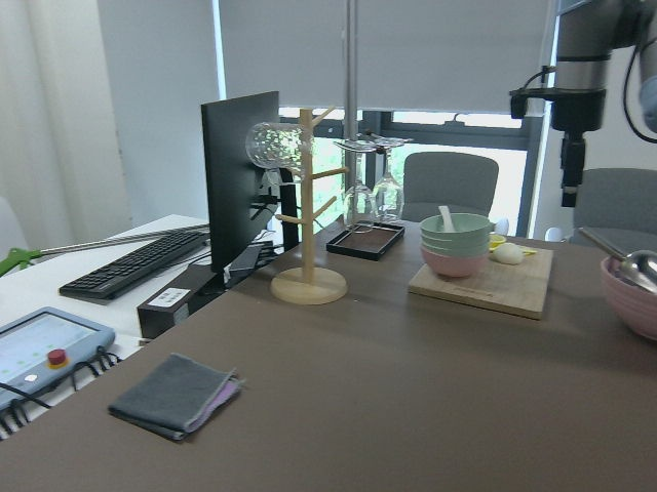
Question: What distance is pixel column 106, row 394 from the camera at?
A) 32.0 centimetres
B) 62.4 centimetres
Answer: B

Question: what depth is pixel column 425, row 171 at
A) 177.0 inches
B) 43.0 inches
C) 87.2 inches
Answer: C

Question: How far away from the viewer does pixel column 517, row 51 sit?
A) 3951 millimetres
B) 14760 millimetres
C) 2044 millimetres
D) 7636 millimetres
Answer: C

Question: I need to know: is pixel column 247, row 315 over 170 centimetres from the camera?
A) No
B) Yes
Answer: A

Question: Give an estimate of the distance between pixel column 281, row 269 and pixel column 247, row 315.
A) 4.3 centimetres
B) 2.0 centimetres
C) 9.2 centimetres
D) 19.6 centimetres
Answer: D

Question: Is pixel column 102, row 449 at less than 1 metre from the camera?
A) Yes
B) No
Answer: A

